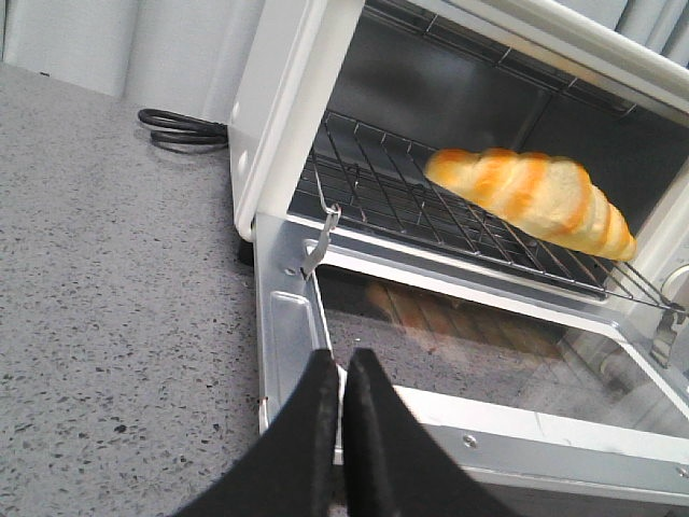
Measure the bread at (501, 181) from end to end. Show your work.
Real span: about 13.7 cm
Opposite edges: (430, 159), (625, 221)
Apparent span = sqrt((625 - 430)^2 + (221 - 159)^2) = 205 px
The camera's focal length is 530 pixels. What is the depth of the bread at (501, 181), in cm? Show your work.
Distance = focal length * real span / apparent span = 530 * 13.7 / 205 = 35.4 cm
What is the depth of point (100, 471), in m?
0.18
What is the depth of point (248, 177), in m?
0.30
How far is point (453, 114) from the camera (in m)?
0.56
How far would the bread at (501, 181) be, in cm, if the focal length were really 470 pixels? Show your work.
Distance = focal length * real span / apparent span = 470 * 13.7 / 205 = 31.4 cm
